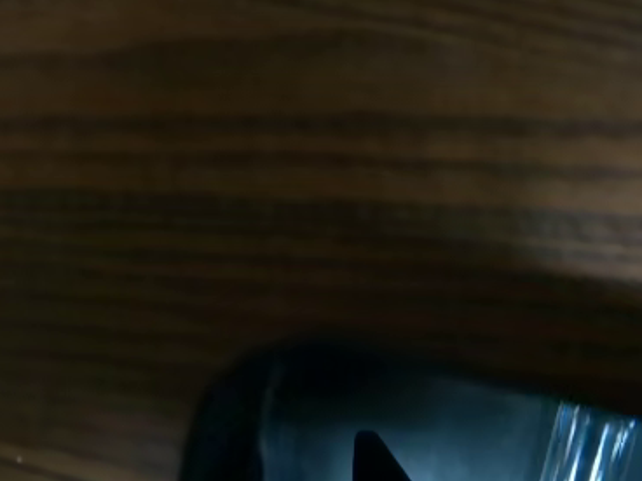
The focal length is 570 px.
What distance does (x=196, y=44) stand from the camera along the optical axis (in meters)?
0.142

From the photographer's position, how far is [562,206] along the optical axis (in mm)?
141

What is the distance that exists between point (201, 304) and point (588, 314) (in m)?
0.097

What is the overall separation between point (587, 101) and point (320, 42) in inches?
2.63

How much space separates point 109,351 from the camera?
0.145 metres

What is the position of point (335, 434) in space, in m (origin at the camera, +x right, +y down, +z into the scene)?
(0.004, 0.049, 0.141)

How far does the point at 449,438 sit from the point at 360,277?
4.6cm

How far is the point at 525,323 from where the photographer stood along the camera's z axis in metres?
0.142

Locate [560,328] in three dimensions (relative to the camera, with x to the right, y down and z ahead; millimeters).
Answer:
(60, 22, 142)

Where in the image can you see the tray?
[222, 447]

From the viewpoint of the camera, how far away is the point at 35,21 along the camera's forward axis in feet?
0.468

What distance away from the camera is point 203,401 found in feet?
0.471

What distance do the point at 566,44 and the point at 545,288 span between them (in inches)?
2.36

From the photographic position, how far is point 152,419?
145mm

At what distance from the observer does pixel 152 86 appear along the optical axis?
14.2cm
